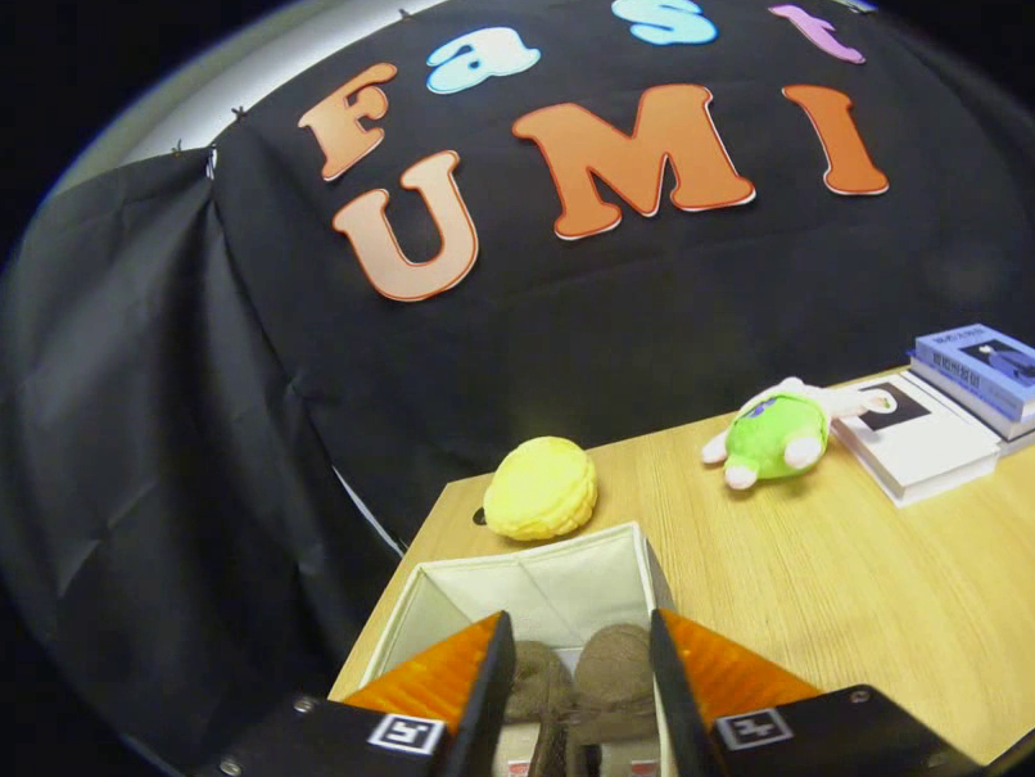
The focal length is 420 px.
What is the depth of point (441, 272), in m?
0.710
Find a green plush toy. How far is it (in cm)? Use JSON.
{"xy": [776, 434], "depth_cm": 44.6}
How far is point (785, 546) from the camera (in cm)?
40.6
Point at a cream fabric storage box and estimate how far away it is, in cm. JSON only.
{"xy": [570, 577], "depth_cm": 30.6}
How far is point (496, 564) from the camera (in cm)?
31.1
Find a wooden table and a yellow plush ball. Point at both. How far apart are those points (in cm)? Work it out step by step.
Wooden table: pixel (903, 604), depth ≈ 27.3 cm
Yellow plush ball: pixel (542, 488), depth ≈ 52.4 cm
Gap in the image plane ≈ 35.9 cm
Depth gap = 52.4 − 27.3 = 25.1 cm
Total distance = √(gap in the image plane² + depth gap²) = √(35.9² + 25.1²) = 43.8 cm
